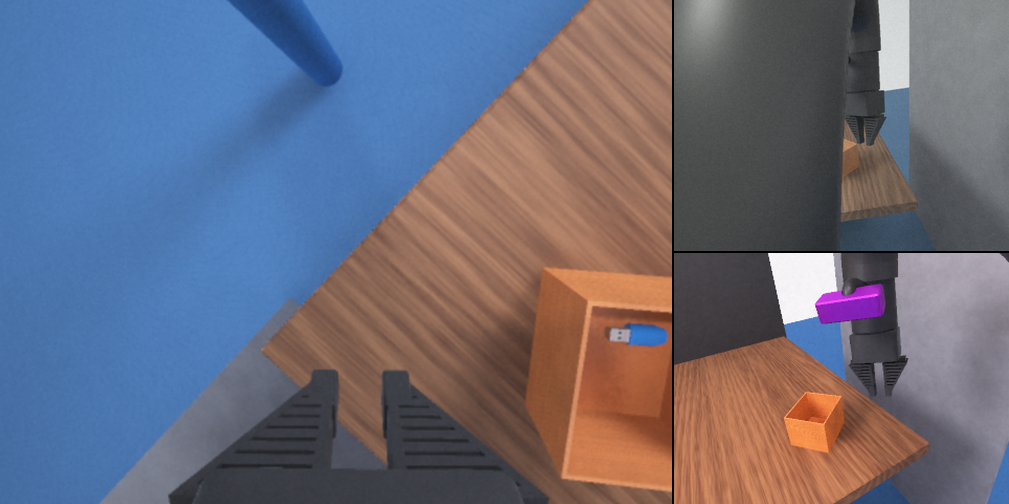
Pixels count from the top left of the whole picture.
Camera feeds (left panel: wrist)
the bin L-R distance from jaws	191 millimetres right
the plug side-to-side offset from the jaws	173 millimetres right
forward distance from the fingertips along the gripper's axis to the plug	104 millimetres
